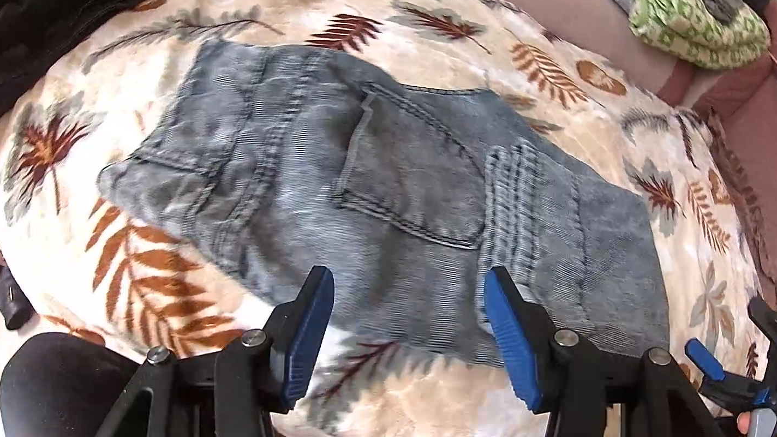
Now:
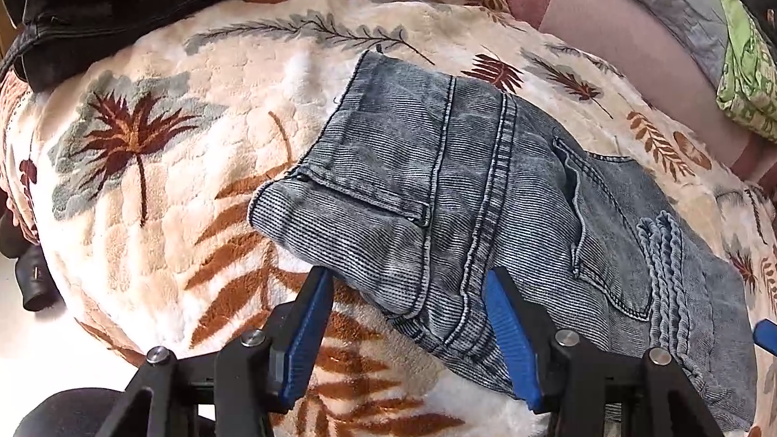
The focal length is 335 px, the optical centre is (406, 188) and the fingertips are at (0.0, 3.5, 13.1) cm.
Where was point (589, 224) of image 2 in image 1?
[366, 157]
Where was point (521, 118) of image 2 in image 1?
[322, 71]
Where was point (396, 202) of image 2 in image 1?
[193, 162]
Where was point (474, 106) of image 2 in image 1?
[281, 69]
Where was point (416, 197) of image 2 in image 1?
[213, 155]
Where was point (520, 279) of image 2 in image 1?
[288, 210]
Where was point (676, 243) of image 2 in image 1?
[529, 168]
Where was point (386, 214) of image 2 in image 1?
[183, 172]
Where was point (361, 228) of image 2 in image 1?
[154, 184]
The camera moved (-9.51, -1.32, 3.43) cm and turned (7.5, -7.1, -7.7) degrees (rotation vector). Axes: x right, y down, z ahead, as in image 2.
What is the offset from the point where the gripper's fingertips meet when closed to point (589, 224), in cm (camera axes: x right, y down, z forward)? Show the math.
In image 1: (366, 157)
Lens distortion: too large to triangulate
Depth: about 15.8 cm
Right of the camera: about 9.7 cm
Down from the camera: about 1.9 cm
Offset = (right, down, depth) - fingertips = (9.7, 1.9, 15.8) - (0.0, 3.5, 13.1) = (9.7, -1.6, 2.7) cm
If I closed now, would that point be between the fingertips? no
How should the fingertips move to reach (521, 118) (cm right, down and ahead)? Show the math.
In image 1: (322, 71)
Lens distortion: too large to triangulate
Depth: about 20.3 cm
Right of the camera: about 7.4 cm
Down from the camera: about -4.5 cm
Offset = (right, down, depth) - fingertips = (7.4, -4.5, 20.3) - (0.0, 3.5, 13.1) = (7.4, -8.0, 7.2) cm
If I closed now, would that point be between the fingertips? no
